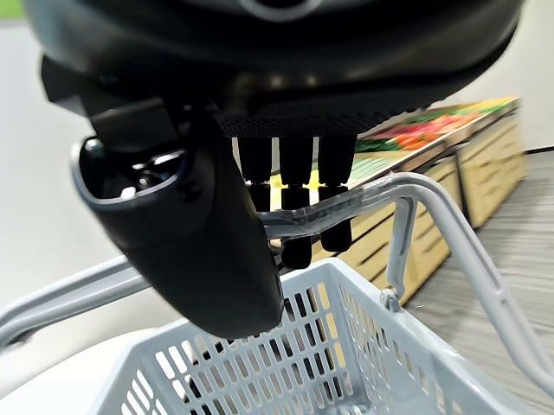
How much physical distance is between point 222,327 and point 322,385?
0.992ft

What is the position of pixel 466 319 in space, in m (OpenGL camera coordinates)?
(0.776, -0.425, -1.061)

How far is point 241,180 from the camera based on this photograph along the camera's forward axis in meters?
0.070

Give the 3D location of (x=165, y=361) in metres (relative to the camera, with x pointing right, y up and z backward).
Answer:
(-0.119, -0.158, -0.281)

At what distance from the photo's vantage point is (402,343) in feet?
0.648

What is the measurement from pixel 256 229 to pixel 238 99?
0.036 m

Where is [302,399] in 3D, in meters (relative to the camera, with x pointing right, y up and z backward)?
(0.032, -0.224, -0.317)

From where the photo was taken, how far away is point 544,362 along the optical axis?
4.05 inches

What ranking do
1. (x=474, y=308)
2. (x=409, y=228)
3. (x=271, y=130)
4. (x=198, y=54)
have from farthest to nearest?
(x=474, y=308) → (x=409, y=228) → (x=271, y=130) → (x=198, y=54)

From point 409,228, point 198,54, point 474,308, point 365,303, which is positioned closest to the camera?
point 198,54

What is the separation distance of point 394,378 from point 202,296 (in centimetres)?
22.8

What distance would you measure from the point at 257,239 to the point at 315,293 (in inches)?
10.31

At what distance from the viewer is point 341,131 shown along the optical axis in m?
0.083

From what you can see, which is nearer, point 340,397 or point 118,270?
point 118,270

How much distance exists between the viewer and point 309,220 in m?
0.106

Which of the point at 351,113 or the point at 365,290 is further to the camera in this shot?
the point at 365,290

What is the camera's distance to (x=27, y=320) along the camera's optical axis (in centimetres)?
10.4

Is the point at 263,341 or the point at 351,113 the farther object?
the point at 263,341

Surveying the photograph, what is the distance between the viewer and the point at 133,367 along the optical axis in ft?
0.865

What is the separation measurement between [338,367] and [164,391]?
0.645 ft

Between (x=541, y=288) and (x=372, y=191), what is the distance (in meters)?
1.436

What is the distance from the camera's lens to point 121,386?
24.1 cm

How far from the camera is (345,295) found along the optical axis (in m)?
0.294
